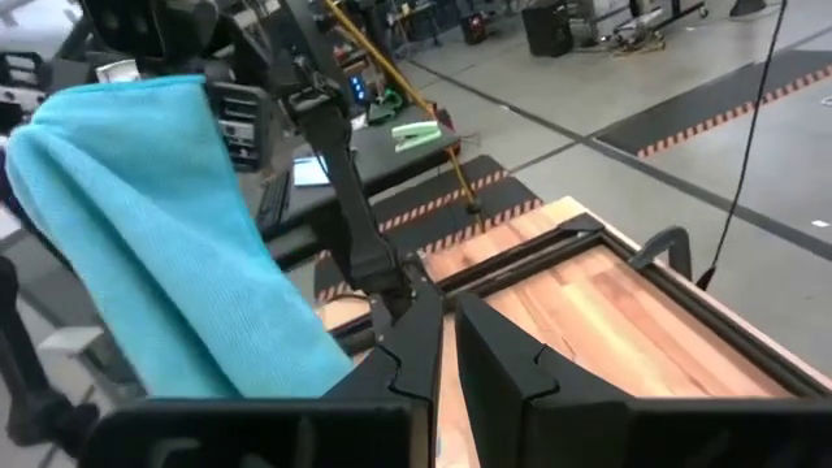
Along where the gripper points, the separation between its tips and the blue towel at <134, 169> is 129 mm.
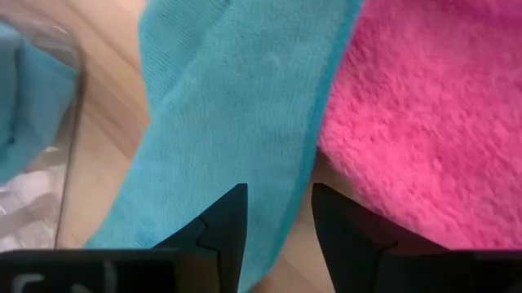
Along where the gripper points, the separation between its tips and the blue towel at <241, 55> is 24 mm.
